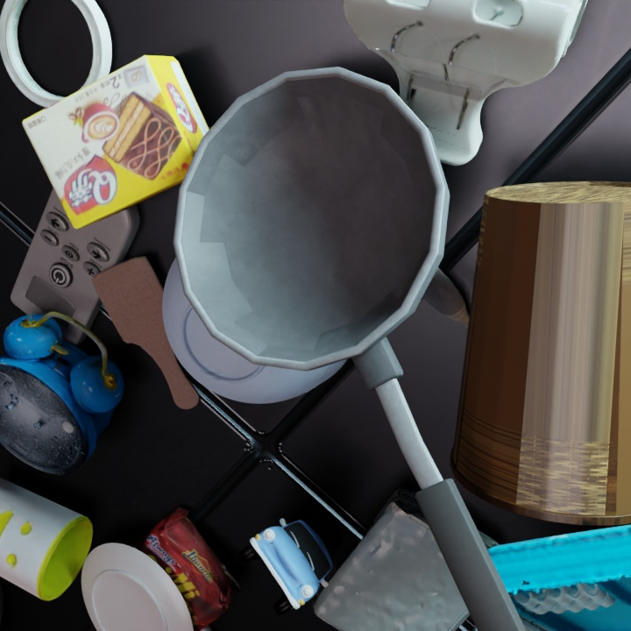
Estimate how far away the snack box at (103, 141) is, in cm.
56.0
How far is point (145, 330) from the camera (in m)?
0.65
